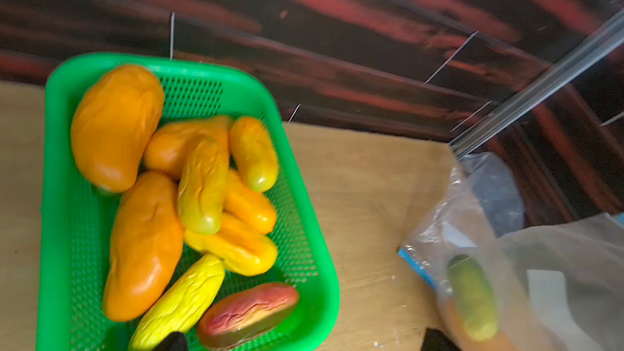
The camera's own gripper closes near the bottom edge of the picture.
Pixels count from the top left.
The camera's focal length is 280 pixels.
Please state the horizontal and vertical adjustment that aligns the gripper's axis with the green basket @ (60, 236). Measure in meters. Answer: The alignment correction needed for the green basket @ (60, 236) in the gripper frame is 0.204 meters to the left and 0.053 meters down.
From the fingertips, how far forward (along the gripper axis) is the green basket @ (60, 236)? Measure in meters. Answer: The along-axis distance from the fingertips to the green basket @ (60, 236) works out to 0.130 meters.
